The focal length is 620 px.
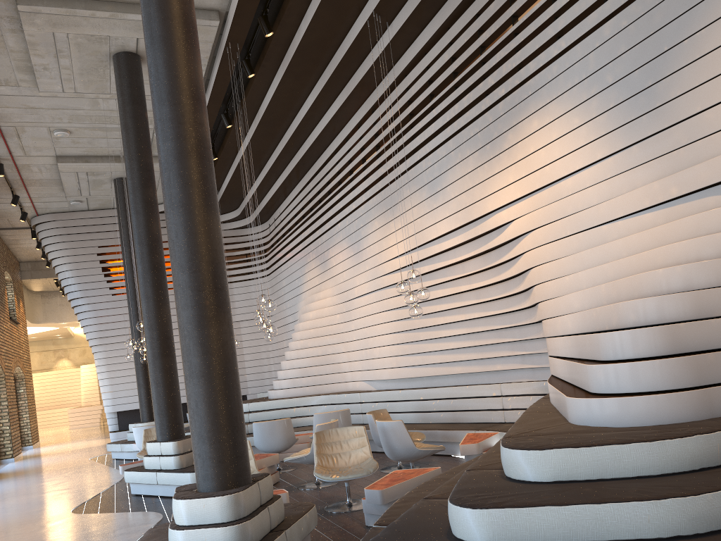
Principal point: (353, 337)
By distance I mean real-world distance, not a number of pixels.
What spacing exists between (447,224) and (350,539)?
415 centimetres

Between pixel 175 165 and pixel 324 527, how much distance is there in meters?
3.34

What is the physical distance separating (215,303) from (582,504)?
8.67 feet

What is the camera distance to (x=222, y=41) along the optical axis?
28.2 feet

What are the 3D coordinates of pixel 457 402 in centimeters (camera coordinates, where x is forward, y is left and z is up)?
(882, -148, -92)

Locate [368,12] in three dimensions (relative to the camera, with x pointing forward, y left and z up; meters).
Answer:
(7.55, -0.19, 3.96)

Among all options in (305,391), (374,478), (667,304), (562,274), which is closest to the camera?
(667,304)

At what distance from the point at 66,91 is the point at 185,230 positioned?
6.73 meters

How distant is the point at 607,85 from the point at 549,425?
3.03 metres

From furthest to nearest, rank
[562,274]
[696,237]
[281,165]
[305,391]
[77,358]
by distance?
[77,358], [281,165], [305,391], [562,274], [696,237]

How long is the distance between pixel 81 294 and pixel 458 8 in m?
12.5

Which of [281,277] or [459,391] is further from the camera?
[281,277]

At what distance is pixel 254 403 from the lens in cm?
1169

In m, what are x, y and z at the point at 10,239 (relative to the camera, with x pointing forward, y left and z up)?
(17.81, 9.82, 2.83)

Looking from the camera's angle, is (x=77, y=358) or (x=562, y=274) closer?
(x=562, y=274)

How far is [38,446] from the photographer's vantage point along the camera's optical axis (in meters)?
19.6

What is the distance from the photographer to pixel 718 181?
4205 millimetres

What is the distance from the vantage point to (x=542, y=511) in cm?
271

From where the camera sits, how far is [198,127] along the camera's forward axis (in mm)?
4283

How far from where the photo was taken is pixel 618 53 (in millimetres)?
4962

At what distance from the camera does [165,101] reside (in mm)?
4230

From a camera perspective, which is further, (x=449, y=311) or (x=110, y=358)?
(x=110, y=358)

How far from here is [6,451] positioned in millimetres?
15547
